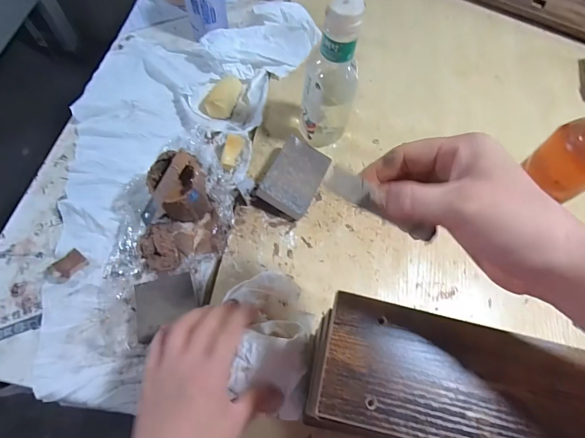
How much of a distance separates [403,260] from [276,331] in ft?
0.645

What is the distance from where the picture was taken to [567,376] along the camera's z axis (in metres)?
0.253

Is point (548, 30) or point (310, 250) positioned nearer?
point (310, 250)

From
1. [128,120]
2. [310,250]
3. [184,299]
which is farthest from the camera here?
[128,120]

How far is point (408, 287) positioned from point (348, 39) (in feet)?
0.992

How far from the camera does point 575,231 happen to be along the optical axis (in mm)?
178

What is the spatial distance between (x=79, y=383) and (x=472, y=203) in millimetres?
441

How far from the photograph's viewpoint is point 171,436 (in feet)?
0.888

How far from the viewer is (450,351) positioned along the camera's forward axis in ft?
0.846

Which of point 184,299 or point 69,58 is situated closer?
point 184,299

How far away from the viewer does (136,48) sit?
1.967 ft

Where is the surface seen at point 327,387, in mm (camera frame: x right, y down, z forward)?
(24, 116, 243)

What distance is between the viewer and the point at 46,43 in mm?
1569

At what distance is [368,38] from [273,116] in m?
0.247

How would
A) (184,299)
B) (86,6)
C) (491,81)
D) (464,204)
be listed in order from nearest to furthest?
(464,204) < (184,299) < (491,81) < (86,6)

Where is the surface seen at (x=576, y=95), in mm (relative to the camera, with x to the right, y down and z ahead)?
(473, -205, 587)

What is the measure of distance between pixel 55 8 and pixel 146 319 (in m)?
1.666

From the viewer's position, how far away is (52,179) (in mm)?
503

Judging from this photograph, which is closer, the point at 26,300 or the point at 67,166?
the point at 26,300

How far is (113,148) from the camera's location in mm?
520

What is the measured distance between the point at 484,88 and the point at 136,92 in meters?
0.573

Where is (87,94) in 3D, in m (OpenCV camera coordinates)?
(-0.317, -0.193, 0.547)

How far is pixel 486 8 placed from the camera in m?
0.669
